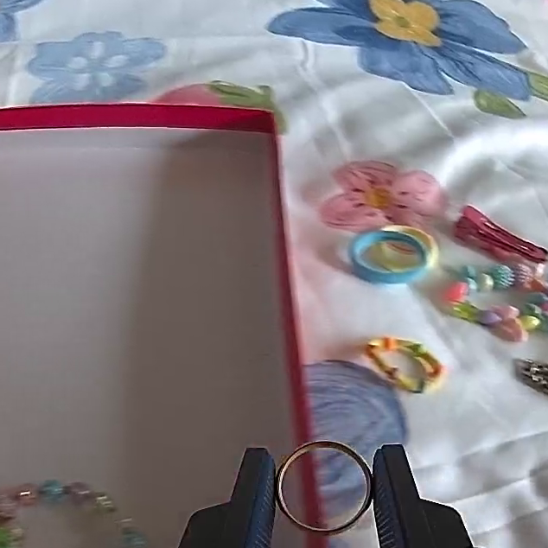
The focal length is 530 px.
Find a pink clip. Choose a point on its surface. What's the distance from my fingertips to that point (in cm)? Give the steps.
Where the fingertips would meet: at (323, 466), depth ~ 13.1 cm
Pink clip: at (476, 229), depth ~ 29.8 cm
Forward = object depth - fingertip depth = 29.8 - 13.1 = 16.7 cm
Right of the fingertips ~ 8.9 cm
Down from the fingertips ~ -9.2 cm
Distance = sqrt(forward**2 + right**2 + down**2) = sqrt(16.7**2 + 8.9**2 + (-9.2)**2) = 21.0 cm
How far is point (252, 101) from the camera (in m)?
0.351
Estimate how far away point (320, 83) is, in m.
0.381
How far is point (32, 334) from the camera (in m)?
0.196
